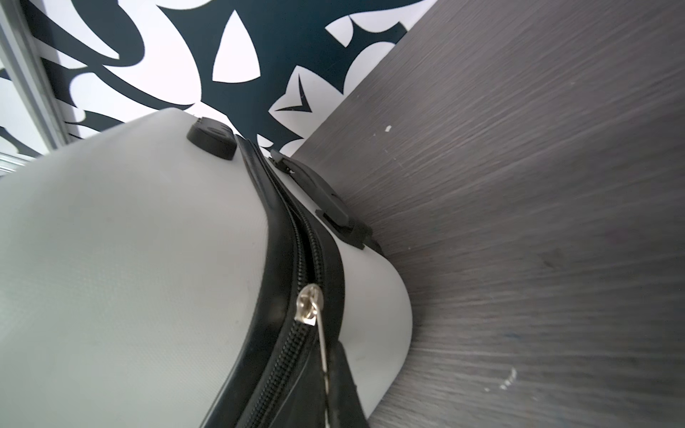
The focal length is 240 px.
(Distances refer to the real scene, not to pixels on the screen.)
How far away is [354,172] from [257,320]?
0.219m

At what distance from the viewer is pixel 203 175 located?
0.121 metres

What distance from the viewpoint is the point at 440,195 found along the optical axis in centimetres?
18.1

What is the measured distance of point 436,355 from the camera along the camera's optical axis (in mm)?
151

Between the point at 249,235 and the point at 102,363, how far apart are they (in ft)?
0.188

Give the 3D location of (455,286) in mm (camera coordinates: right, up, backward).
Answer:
(81, -43, -153)

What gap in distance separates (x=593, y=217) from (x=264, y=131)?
458mm

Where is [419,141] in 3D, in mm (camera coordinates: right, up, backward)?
(81, 63, -216)

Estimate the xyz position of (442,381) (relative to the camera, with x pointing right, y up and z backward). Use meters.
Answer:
(0.068, -0.093, -0.144)

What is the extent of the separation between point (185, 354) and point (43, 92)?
58.6 centimetres

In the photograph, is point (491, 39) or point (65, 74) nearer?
point (491, 39)

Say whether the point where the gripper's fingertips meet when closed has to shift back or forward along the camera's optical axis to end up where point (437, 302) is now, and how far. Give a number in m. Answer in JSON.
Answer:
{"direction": "forward", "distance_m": 0.066}

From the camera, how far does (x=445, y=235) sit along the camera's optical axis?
169mm

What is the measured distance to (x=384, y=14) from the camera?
11.38 inches

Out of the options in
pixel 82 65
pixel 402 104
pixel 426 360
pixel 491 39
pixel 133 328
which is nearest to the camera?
pixel 133 328

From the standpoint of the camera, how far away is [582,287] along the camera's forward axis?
109mm

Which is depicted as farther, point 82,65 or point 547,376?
point 82,65

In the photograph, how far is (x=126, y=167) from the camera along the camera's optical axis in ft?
0.322

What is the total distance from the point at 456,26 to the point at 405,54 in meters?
0.058

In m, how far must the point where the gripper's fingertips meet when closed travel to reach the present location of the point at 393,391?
0.107

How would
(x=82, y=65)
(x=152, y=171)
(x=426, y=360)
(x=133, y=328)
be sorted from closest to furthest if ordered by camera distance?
(x=133, y=328)
(x=152, y=171)
(x=426, y=360)
(x=82, y=65)

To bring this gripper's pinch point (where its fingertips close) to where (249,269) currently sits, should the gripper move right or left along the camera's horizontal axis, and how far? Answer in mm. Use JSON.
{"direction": "left", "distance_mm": 31}

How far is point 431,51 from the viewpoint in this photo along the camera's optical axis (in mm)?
236

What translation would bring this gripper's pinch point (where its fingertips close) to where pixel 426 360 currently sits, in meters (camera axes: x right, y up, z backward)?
(0.064, -0.037, -0.060)

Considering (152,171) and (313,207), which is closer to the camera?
(152,171)

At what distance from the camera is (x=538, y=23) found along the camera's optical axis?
0.161 meters

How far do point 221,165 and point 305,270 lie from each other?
3.09 inches
